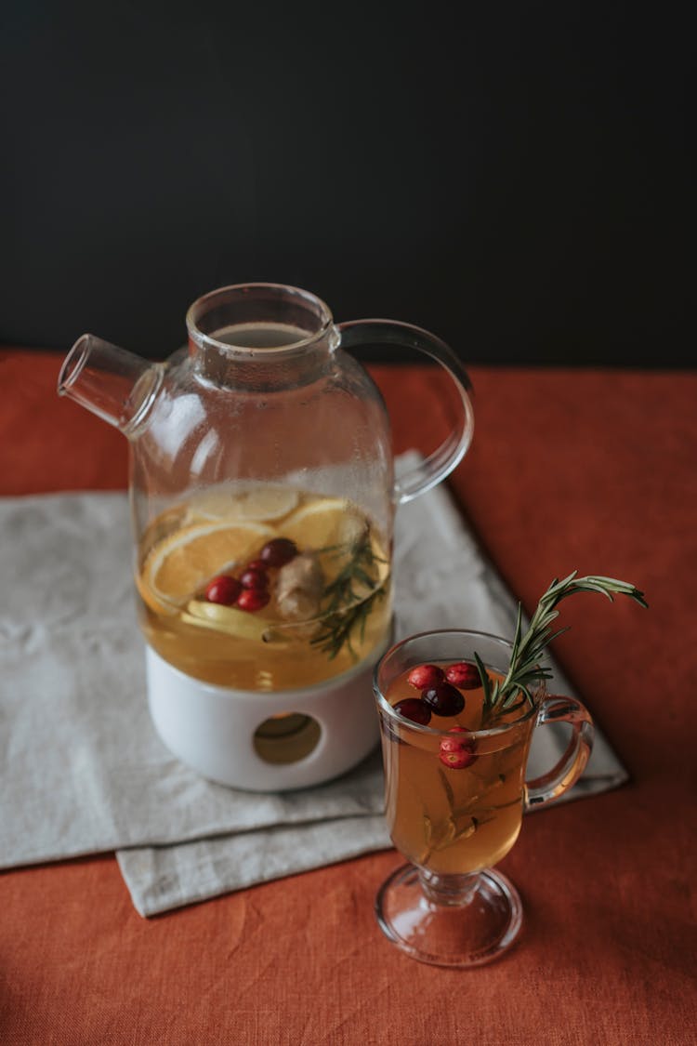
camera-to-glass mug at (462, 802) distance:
0.772 meters
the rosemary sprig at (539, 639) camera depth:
0.774 meters
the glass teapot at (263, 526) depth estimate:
0.870 meters
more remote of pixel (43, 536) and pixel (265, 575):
pixel (43, 536)
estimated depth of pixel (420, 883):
0.842 meters
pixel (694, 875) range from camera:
0.847 meters
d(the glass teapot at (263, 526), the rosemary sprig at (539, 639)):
0.163 meters
